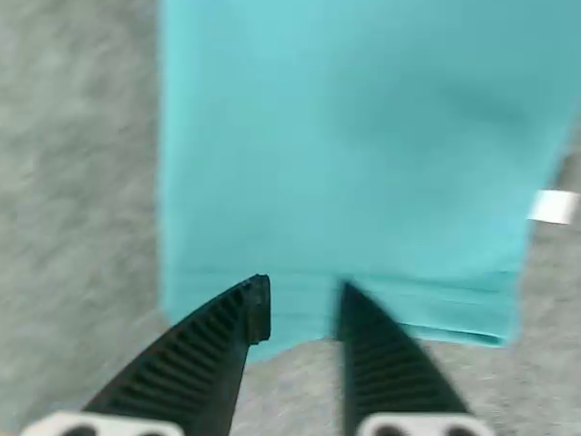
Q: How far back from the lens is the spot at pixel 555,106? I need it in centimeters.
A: 17.0cm, roughly.
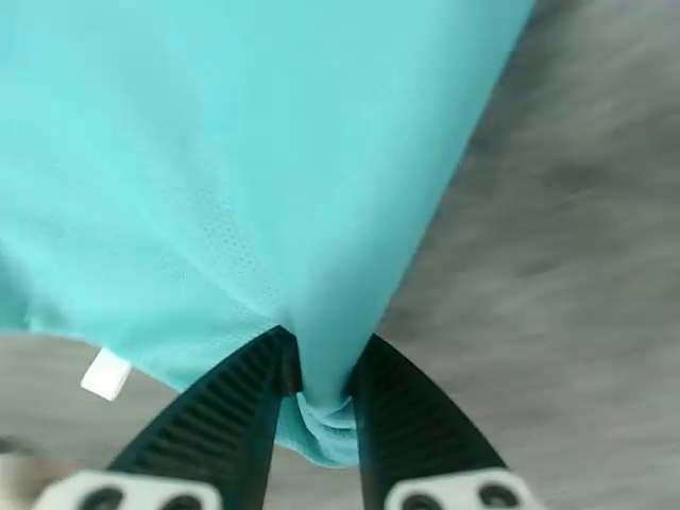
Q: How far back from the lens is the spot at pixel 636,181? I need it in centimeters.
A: 12.6cm, roughly.
